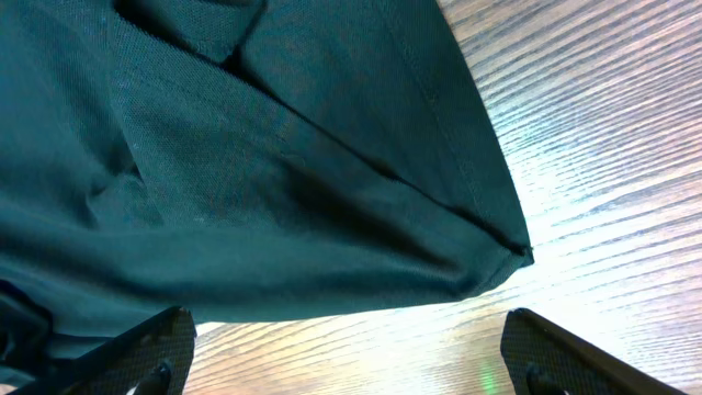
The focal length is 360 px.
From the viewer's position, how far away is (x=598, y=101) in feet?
0.47

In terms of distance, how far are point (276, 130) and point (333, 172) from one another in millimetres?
35

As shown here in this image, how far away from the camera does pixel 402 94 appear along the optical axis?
0.15 m

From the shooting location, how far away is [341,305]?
0.746 feet

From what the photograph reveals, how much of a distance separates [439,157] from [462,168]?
0.041 feet

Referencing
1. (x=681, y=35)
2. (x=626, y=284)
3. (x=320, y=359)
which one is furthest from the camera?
(x=320, y=359)

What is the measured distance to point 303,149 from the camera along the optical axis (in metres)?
0.17

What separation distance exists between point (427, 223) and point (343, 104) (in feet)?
0.24

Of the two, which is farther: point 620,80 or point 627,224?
point 627,224

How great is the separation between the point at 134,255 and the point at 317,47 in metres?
0.18

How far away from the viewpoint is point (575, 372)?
0.07m

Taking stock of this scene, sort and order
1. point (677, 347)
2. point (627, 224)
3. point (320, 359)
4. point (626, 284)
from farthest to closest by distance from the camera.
point (320, 359) → point (677, 347) → point (626, 284) → point (627, 224)

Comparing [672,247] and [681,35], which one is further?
[672,247]

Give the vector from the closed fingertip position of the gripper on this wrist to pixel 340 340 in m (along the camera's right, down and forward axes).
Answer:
(-0.005, 0.073, 0.171)

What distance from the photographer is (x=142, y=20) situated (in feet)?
0.49

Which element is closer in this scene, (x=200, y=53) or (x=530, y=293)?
(x=200, y=53)

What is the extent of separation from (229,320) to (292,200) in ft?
0.41

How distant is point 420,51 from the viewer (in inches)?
5.61

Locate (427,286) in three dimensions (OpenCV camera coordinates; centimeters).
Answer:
(4.7, 5.3, 20.9)

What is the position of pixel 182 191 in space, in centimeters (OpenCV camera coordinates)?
(-8.6, -0.2, 18.5)

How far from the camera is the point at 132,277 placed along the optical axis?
247mm

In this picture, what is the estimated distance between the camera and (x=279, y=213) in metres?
0.19

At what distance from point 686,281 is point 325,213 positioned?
0.636 ft

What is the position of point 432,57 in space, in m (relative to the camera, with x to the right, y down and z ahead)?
(0.034, -0.056, 0.143)

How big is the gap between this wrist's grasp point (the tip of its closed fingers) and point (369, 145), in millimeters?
95

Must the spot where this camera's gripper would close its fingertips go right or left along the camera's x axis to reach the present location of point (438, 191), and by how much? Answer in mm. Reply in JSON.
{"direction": "right", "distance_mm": 45}

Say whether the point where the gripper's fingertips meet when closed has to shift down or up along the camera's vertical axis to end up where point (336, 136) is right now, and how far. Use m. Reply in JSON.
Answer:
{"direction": "up", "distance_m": 0.063}
